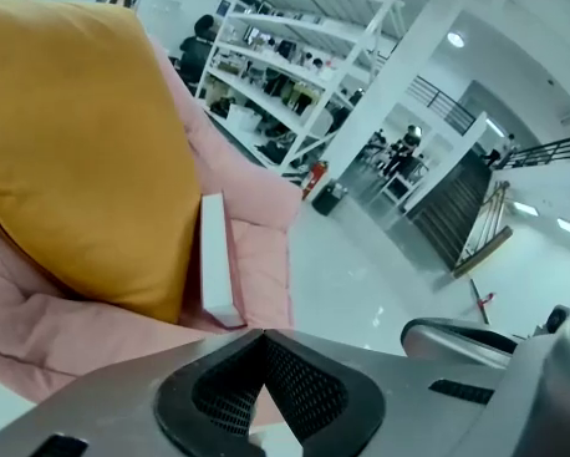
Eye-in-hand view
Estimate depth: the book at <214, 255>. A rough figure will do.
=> about 30 centimetres
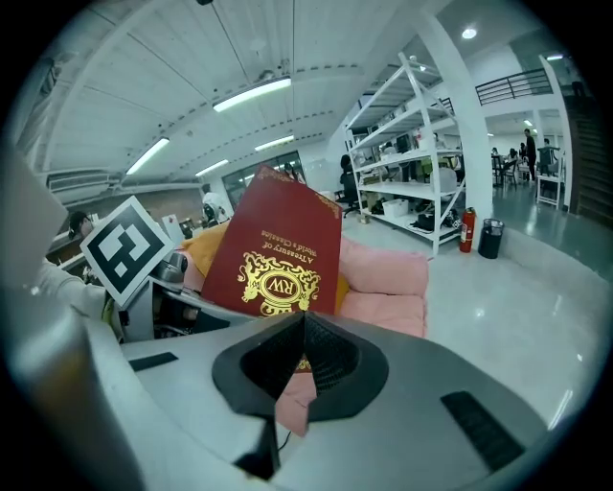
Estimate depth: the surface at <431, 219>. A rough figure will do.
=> about 124 centimetres
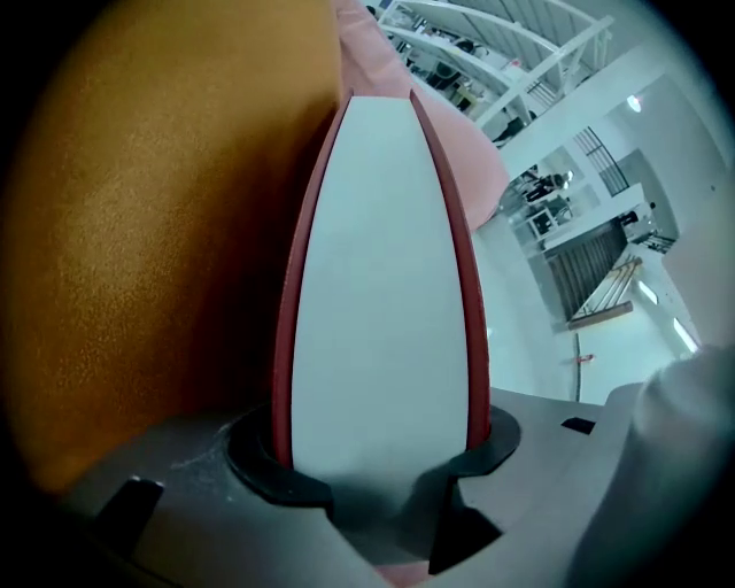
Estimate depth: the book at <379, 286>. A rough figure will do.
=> about 7 centimetres
